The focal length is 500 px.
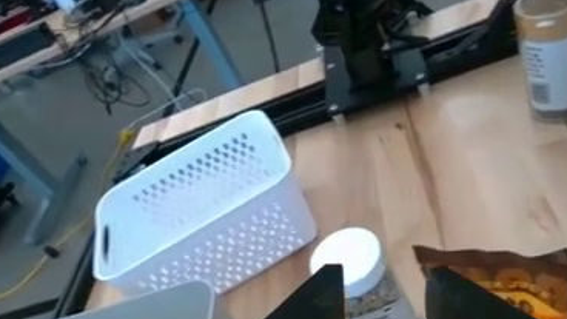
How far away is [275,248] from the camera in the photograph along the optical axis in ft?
1.51

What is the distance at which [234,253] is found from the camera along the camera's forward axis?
1.474 ft

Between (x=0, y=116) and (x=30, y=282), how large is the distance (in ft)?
8.37

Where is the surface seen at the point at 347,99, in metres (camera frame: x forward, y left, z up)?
(0.601, -0.078, 0.071)

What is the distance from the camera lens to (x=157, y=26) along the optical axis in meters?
4.14

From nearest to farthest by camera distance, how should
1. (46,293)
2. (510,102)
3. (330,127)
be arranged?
(510,102), (330,127), (46,293)

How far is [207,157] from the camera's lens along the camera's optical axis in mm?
561

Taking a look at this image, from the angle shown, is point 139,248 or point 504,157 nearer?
point 504,157

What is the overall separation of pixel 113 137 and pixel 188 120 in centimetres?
255.9

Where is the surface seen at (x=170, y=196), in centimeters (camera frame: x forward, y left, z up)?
(56.6, 12.3, -4.2)

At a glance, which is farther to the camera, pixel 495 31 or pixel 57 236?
pixel 57 236

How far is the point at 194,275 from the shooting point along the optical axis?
1.469 feet

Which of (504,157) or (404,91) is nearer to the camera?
(504,157)

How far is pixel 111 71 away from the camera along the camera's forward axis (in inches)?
141.64

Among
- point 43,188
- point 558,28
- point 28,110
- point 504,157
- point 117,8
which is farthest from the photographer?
point 28,110

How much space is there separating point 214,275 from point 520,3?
35.7 cm

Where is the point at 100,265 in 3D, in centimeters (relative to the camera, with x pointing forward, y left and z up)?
(44.6, 15.7, -9.3)

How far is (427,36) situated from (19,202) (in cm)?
300.5

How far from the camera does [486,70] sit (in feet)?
1.85

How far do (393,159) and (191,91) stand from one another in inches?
111.41

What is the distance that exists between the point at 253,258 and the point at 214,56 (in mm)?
1997

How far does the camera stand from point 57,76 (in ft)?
15.69

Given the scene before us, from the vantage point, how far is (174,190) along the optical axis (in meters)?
0.56
